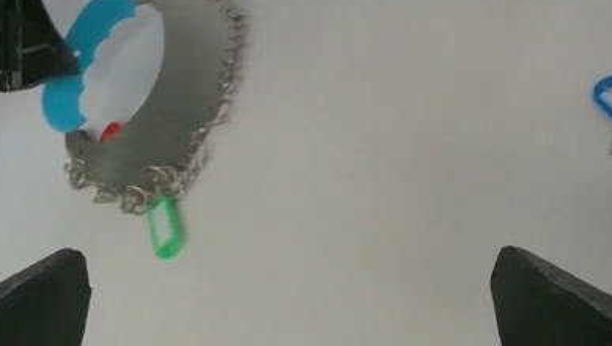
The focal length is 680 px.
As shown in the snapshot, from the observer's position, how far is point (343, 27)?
1.584 ft

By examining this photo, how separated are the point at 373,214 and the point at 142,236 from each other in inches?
6.52

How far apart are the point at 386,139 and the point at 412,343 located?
130 mm

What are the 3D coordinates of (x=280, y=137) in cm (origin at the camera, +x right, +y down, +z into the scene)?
(-1.7, -2.4, 45.8)

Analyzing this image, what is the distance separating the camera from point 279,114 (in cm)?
46.9

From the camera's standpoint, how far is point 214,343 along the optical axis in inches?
15.96

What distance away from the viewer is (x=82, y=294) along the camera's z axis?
145 mm

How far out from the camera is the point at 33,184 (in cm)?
53.1

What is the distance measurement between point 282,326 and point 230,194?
0.335 ft

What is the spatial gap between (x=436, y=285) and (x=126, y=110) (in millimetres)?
287

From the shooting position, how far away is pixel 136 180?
1.600 feet

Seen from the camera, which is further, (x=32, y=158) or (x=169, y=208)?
(x=32, y=158)

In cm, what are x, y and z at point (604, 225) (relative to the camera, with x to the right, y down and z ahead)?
(15.5, 2.7, 35.1)

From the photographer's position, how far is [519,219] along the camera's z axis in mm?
370

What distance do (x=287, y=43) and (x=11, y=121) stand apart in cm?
25.8

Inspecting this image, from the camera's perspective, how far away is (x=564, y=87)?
1.300 ft

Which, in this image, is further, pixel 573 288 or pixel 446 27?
pixel 446 27

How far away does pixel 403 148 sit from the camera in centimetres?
41.9

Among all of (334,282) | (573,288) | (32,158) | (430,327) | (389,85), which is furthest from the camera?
(32,158)

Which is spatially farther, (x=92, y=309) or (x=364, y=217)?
(x=92, y=309)

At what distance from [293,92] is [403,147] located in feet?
0.316

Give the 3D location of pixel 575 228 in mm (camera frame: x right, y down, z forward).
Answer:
(142, 30, 357)

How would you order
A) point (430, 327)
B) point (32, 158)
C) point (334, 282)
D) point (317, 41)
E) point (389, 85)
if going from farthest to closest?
point (32, 158)
point (317, 41)
point (389, 85)
point (334, 282)
point (430, 327)
